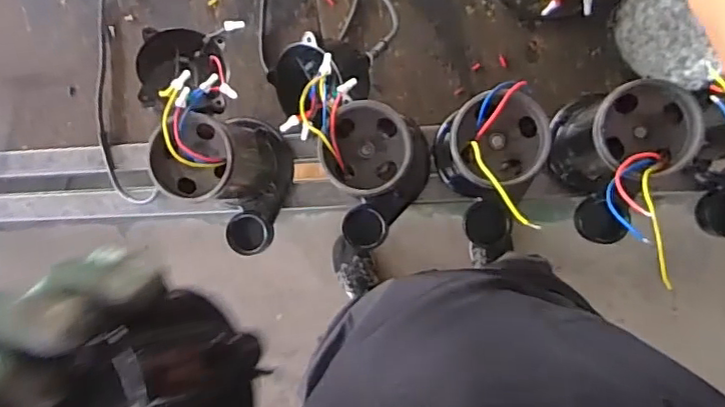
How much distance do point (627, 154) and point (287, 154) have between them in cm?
39.1

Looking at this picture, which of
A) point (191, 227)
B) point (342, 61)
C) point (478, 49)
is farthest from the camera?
point (191, 227)

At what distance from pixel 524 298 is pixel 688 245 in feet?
3.499

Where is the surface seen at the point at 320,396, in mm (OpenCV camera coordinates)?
(-28, 127, 363)

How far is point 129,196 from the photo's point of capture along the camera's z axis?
0.746 metres

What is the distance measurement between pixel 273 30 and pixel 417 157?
10.01 inches

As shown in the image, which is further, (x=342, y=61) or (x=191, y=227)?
(x=191, y=227)

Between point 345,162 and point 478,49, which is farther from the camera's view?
point 478,49

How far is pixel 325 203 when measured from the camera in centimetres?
73.4

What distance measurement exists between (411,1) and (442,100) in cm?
13.4

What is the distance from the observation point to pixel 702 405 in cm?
29.2

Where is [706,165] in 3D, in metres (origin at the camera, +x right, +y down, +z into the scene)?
(0.393, -0.043, 0.649)

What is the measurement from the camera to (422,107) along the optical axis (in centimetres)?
71.3

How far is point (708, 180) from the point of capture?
2.132 feet

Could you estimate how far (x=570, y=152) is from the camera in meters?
0.658

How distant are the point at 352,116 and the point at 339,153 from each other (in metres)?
0.039

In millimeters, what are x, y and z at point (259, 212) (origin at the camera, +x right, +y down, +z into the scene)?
(-131, 12, 702)

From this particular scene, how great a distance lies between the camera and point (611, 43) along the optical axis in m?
0.672

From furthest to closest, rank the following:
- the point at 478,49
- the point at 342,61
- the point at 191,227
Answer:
the point at 191,227 → the point at 478,49 → the point at 342,61

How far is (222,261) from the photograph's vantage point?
1526mm

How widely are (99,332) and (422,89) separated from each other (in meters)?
0.556

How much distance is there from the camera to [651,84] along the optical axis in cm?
51.8

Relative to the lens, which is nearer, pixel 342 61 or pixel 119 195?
pixel 342 61
